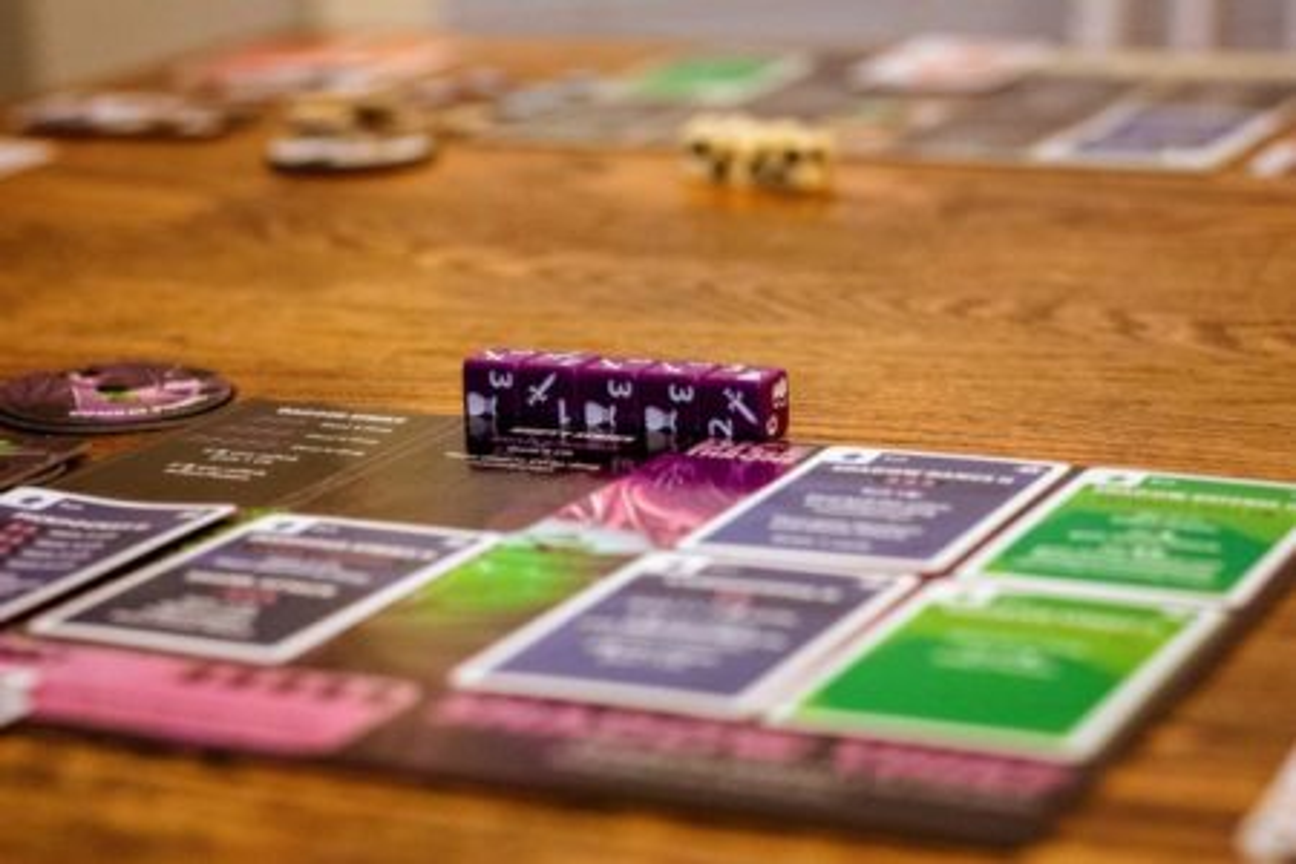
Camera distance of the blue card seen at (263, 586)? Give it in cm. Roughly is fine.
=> 82 cm
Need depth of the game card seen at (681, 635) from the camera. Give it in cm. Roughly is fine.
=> 78 cm
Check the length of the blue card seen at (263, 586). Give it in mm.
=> 93 mm
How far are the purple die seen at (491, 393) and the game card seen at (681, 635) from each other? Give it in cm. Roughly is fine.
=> 17 cm
